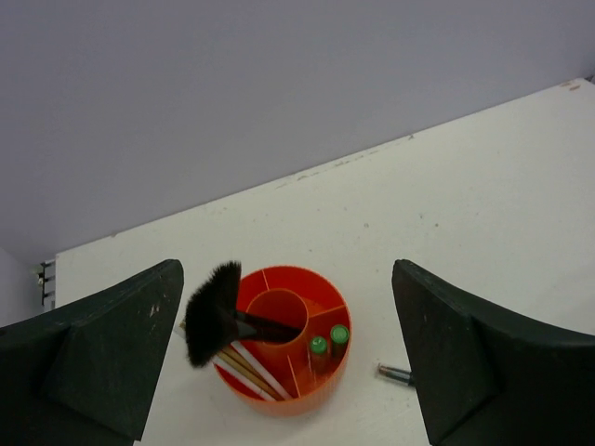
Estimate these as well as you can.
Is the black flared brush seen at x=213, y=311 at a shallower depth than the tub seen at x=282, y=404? yes
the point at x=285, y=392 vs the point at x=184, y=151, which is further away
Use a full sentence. When the point at x=285, y=392 and the point at x=184, y=151 are compared by camera distance, the farther is the point at x=184, y=151.
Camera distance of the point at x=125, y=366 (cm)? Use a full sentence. The distance from the camera to the point at x=125, y=366 is 10.1 cm.
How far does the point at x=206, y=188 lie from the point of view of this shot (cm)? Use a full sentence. The point at x=206, y=188 appears at a camera distance of 60.0 cm.
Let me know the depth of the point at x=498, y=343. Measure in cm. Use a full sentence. In camera coordinates, the point at x=498, y=343 has a depth of 7.1 cm.
